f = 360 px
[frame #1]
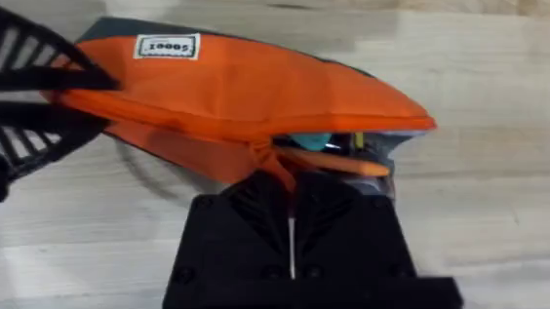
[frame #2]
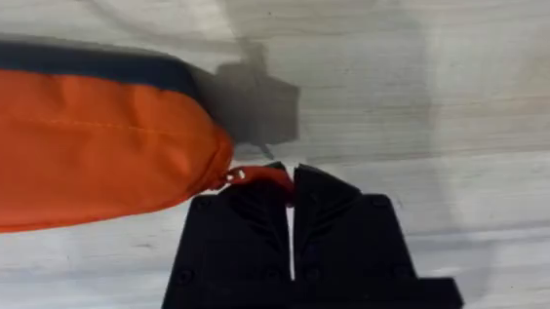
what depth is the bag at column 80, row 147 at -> Around 5.9 inches.
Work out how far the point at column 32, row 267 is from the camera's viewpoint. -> Estimated at 11.7 inches.
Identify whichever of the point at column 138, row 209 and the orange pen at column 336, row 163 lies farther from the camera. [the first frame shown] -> The farther one is the point at column 138, row 209.
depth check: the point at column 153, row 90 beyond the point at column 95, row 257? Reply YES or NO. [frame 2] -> NO
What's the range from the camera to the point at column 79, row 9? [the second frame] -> About 6.8 inches from the camera.
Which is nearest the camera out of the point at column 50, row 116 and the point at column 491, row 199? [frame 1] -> It's the point at column 50, row 116.
